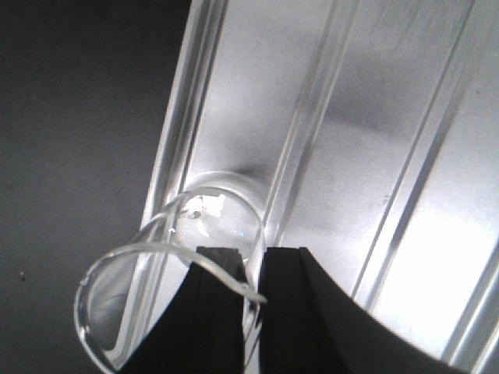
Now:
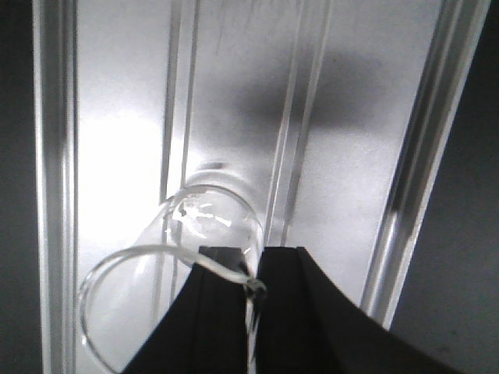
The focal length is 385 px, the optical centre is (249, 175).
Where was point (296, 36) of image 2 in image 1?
[445, 65]
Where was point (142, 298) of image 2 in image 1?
hidden
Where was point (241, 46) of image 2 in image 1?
[386, 67]
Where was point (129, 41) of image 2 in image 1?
[273, 46]
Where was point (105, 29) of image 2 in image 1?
[252, 30]
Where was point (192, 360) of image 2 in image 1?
on the gripper
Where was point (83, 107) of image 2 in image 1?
[211, 106]
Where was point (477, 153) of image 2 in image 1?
out of view
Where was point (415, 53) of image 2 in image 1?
out of view
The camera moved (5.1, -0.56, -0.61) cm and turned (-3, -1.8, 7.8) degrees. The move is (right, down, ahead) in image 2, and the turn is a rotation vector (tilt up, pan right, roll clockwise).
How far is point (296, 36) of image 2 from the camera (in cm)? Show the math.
Match in image 1: (445, 65)
Lens distortion: small
Corrected for the turn = (445, 65) rotated by (3, 1.8, -7.8) degrees = (445, 13)
Parallax in x = 445 - 296 = 149 px
Pixels from centre = 445 - 249 = 196 px
Depth = (focal length × move right - pixels from centre × move ahead) / parallax = (385 × 5.1 - 196 × (-0.61)) / 149 = (1963.5 - (-119.56)) / 149 = 2083.06 / 149 = 14.0 cm
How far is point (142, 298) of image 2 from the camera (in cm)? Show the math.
Match in image 1: hidden, so can't triangulate
Estimated depth ≈ 17.8 cm
